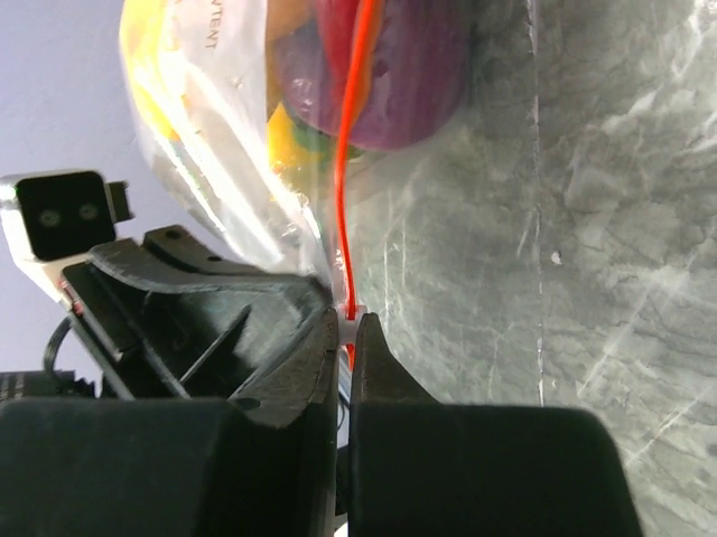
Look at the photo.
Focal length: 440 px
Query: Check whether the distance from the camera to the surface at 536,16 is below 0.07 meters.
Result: No.
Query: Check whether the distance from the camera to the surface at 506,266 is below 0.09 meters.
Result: No.
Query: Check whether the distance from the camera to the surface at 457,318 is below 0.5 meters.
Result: Yes.
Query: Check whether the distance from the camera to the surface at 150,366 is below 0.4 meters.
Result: Yes.
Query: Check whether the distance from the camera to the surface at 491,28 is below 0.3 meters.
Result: Yes.
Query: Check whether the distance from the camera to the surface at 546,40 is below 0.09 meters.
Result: No.
